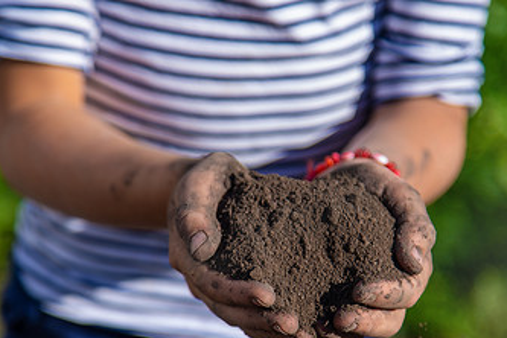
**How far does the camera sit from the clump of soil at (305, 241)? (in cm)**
about 67.0 cm

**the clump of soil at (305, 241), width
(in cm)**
about 10.1 cm

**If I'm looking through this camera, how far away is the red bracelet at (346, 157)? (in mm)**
about 718 mm

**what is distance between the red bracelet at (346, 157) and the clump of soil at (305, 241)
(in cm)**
about 7.5 cm

